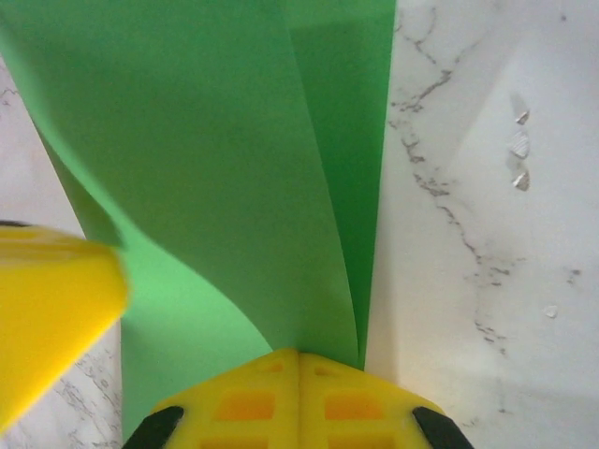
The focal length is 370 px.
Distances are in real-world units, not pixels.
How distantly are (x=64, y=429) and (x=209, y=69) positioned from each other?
0.567ft

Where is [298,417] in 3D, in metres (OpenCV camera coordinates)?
(0.000, 0.031, 0.060)

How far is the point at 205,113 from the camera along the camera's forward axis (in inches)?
3.09

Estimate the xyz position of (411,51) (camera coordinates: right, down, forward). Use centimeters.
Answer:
(1.7, -2.7, 5.5)

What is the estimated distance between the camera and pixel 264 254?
79mm

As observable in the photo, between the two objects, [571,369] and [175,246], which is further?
[175,246]

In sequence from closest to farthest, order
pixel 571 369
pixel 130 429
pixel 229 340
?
pixel 571 369 → pixel 229 340 → pixel 130 429

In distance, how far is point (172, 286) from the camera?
10.0 cm

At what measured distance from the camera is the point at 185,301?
0.098 m

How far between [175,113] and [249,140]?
0.072ft

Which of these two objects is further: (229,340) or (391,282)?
(229,340)

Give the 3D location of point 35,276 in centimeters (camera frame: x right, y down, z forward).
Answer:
(-5.3, 1.0, 7.3)

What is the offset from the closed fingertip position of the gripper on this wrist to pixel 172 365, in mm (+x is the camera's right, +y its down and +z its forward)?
(-38, 5, 15)

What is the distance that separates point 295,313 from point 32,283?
0.175 ft

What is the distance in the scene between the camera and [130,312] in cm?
11.3

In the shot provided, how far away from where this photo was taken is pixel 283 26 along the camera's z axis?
64 millimetres

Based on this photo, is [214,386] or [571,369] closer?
[571,369]

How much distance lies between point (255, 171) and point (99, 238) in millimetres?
70

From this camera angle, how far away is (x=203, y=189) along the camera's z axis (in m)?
0.084

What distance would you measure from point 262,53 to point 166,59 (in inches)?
1.04

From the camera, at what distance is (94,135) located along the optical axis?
103 millimetres

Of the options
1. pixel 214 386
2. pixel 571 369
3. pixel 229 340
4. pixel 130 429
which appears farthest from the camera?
pixel 130 429

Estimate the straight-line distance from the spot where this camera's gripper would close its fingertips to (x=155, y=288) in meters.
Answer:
0.046

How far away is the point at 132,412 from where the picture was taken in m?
0.124

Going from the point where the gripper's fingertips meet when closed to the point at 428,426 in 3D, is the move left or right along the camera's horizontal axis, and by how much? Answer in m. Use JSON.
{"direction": "right", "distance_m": 0.020}

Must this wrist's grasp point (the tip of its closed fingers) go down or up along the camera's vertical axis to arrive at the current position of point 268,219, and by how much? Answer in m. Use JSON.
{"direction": "up", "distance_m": 0.038}

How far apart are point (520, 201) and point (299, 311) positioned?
47 millimetres
